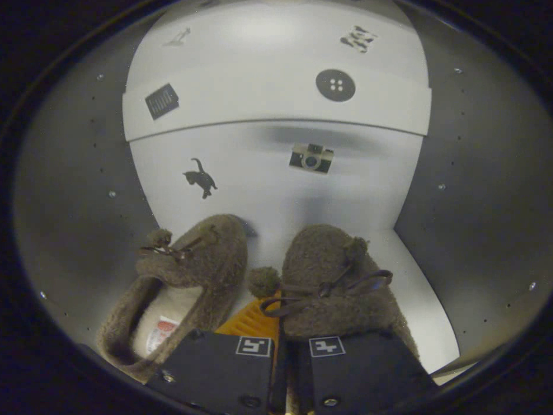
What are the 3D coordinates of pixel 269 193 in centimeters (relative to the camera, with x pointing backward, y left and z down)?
(-21.6, 0.8, -1.8)

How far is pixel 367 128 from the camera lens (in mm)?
168

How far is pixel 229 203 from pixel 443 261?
255mm

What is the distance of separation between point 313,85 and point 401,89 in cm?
9.9

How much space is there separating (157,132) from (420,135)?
0.979 ft

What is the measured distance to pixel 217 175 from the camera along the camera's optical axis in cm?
20.1

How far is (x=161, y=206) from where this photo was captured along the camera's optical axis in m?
0.223

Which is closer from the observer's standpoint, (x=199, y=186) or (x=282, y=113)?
(x=282, y=113)

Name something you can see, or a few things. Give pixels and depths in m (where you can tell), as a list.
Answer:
- pompom (264, 281)
- white back panel (261, 168): 0.198 m
- shoe cabinet (496, 191)

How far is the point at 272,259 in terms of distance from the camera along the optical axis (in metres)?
0.213

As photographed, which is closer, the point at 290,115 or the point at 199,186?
the point at 290,115

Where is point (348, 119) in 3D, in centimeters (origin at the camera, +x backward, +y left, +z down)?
(-16.4, -7.0, -10.3)

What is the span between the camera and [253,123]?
16.9 centimetres

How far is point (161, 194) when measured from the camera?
0.696 ft

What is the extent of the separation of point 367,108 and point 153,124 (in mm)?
225

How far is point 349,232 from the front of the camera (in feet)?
0.834

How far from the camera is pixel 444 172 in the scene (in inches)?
5.54
